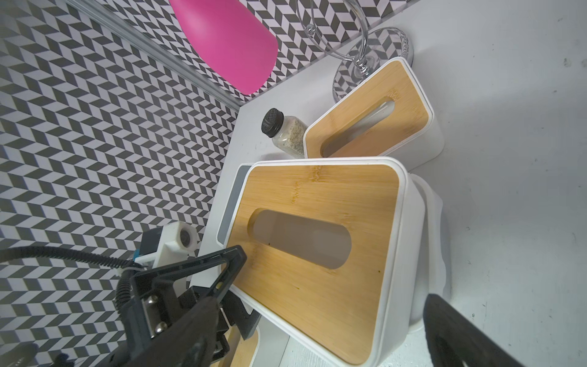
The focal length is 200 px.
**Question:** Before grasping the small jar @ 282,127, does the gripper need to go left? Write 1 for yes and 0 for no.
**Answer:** 1

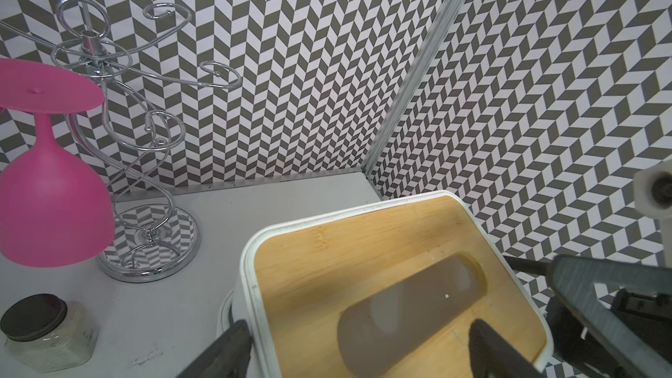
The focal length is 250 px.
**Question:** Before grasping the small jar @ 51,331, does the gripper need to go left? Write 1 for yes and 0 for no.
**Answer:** 1

